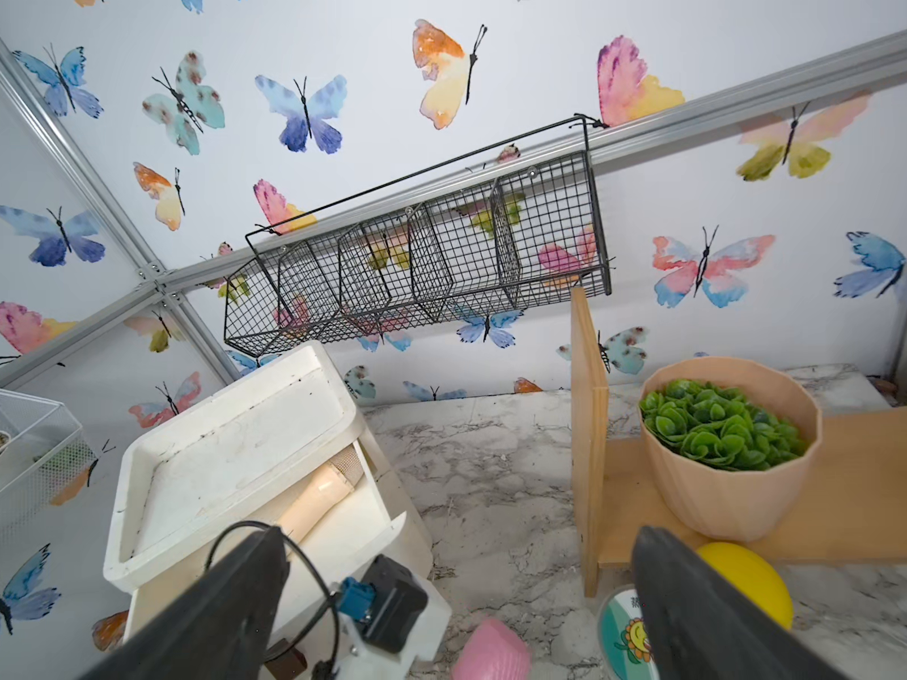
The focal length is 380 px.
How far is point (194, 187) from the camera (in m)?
0.66
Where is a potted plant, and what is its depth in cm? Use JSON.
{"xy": [734, 433], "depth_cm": 31.8}
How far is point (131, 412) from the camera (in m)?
0.73
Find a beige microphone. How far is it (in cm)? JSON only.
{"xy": [333, 480], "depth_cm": 42.8}
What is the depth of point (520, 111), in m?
0.49
